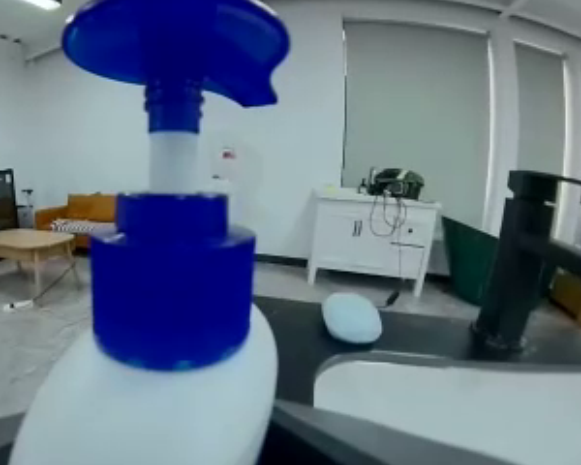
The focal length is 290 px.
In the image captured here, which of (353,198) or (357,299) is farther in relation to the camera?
(353,198)

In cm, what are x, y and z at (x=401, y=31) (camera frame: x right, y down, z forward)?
(123.5, -198.0, 278.3)

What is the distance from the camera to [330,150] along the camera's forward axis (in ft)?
9.655

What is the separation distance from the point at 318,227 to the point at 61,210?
2.963 meters

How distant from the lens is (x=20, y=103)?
2.707 metres

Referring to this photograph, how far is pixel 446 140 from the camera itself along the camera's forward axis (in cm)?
295.0

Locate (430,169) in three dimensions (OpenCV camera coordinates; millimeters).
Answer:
(1416, -622, 3003)

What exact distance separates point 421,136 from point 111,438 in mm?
3357

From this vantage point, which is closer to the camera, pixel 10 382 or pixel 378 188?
pixel 10 382

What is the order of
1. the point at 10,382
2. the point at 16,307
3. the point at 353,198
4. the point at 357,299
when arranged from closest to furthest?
the point at 357,299 < the point at 10,382 < the point at 16,307 < the point at 353,198

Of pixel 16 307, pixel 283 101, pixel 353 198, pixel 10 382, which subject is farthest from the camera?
pixel 283 101

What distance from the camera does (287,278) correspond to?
2.690 m

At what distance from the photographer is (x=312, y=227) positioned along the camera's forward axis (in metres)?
3.050

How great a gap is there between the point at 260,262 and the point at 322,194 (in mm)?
997

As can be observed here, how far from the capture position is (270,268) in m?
2.903

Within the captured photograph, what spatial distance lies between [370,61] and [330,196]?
1.535m

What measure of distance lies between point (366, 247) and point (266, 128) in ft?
4.853

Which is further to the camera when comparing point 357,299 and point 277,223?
point 277,223

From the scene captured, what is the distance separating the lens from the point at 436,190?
303.9cm

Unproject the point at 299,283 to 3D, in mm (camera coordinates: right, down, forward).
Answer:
(83, 441, 2578)

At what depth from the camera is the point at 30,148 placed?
2.933m

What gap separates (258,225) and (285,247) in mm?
356

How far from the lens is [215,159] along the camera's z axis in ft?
8.929
